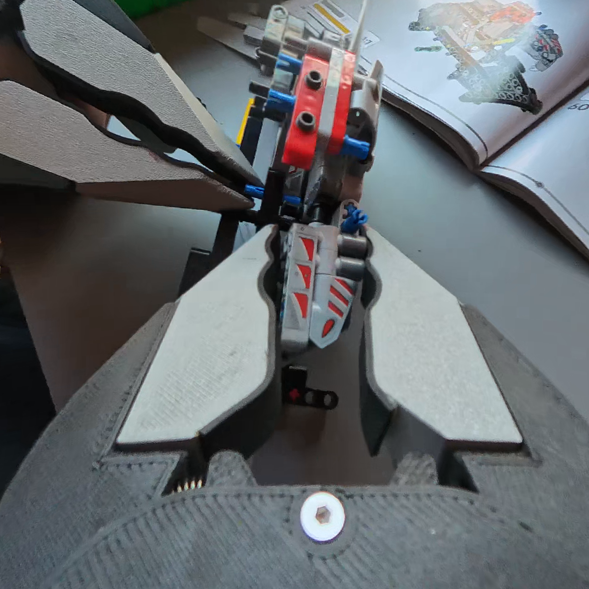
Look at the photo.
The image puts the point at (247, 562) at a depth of 4.9 cm.
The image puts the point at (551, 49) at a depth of 18.3 cm.
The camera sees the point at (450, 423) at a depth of 6.6 cm.
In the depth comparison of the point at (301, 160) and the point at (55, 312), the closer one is the point at (301, 160).
